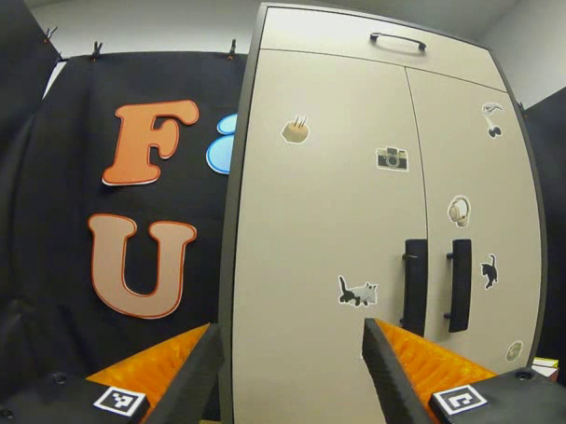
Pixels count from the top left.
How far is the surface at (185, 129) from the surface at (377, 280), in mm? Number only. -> 707
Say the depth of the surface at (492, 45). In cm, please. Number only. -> 158.7
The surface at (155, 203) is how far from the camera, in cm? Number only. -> 74.9
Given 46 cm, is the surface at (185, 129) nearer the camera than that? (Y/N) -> N
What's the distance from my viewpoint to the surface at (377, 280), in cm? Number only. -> 36.1
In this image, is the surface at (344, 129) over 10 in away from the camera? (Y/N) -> Y
